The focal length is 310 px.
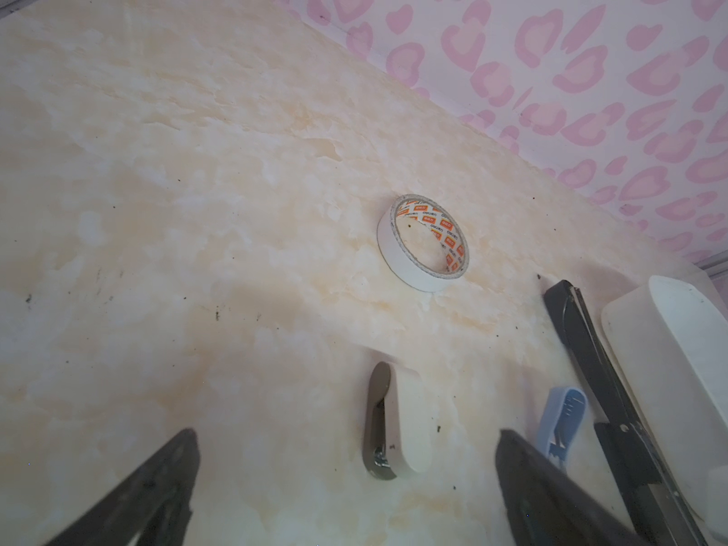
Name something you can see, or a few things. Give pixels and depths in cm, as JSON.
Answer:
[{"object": "long black stapler", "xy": [590, 360], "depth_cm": 32.8}, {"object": "beige stapler", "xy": [391, 426], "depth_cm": 18.6}, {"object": "small blue stapler", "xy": [564, 421], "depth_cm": 26.9}]

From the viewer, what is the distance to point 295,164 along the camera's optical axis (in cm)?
29.1

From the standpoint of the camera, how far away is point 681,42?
44.3 centimetres

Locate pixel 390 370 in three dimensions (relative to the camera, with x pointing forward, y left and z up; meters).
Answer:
(0.209, -0.017, -0.062)

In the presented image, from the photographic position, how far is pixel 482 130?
0.554m

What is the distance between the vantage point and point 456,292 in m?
0.313

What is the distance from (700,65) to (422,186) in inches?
17.55

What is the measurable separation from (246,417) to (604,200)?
2.450 ft

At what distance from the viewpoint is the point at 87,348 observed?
15.7 cm

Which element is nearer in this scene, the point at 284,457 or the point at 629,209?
the point at 284,457

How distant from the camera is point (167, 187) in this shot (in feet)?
0.721

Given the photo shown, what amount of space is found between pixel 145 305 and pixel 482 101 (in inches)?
21.76

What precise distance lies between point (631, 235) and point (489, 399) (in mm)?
548

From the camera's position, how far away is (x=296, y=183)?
28.1cm

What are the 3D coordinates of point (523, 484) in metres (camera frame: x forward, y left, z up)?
(0.082, -0.041, -0.051)

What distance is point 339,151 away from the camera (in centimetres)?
33.1

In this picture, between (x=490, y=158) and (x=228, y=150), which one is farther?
(x=490, y=158)

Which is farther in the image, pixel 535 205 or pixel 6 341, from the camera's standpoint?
pixel 535 205
